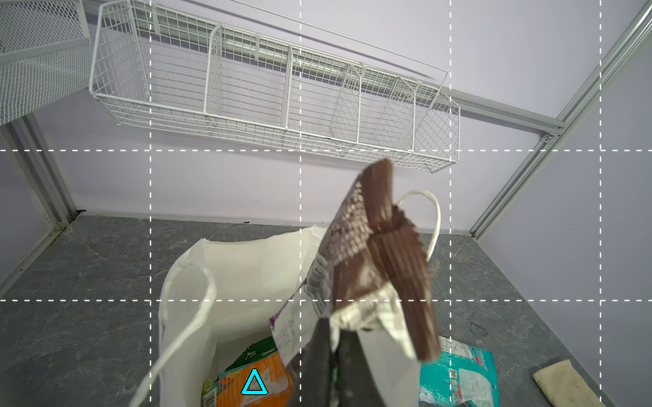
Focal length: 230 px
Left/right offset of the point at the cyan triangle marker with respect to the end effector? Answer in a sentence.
Relative to the jaws, the side-to-side position of the point at the cyan triangle marker is 0.091 meters left.
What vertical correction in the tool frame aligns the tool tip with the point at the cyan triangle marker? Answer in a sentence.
In gripper coordinates, the vertical delta from the gripper's pointing axis to the point at the cyan triangle marker is 0.222 meters down.
